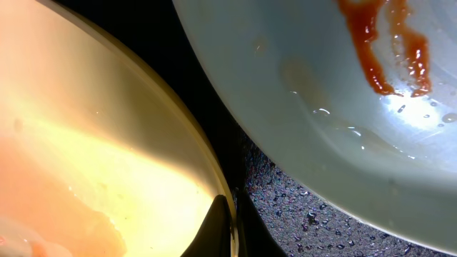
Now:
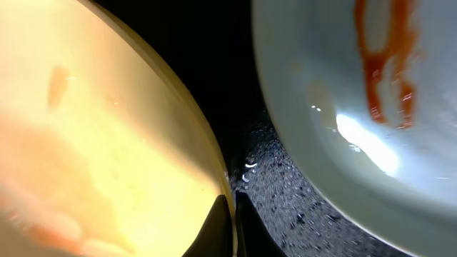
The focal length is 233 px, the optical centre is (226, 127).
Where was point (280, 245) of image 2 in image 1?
[297, 251]
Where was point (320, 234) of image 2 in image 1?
[339, 232]
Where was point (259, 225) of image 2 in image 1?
on the gripper
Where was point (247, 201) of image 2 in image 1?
on the gripper
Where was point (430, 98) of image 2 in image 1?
[454, 46]
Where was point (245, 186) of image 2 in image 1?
hidden
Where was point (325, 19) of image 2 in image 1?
out of view
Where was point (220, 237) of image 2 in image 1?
on the gripper
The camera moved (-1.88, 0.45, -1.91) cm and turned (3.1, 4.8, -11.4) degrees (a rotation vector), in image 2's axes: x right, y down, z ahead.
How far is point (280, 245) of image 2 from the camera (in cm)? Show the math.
In image 1: (297, 251)
Lens distortion: small
Without the rotation = (297, 251) rotated by (-3.1, -4.8, 11.4) degrees = (251, 275)
Parallax in y = 275 - 245 = 30 px
Pixels from centre = 275 - 127 = 148 px
Depth = (focal length * move down - pixels from centre * move ahead) / parallax = (233 * 0.45 - 148 * (-1.91)) / 30 = (104.85 - (-282.68)) / 30 = 387.53 / 30 = 12.9 cm
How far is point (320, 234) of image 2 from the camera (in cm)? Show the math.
In image 1: (339, 232)
Lens distortion: small
Without the rotation = (339, 232) rotated by (-3.1, -4.8, 11.4) degrees = (295, 262)
Parallax in y = 262 - 234 = 28 px
Pixels from centre = 262 - 127 = 135 px
Depth = (focal length * move down - pixels from centre * move ahead) / parallax = (233 * 0.45 - 135 * (-1.91)) / 28 = (104.85 - (-257.85)) / 28 = 362.7 / 28 = 13.0 cm
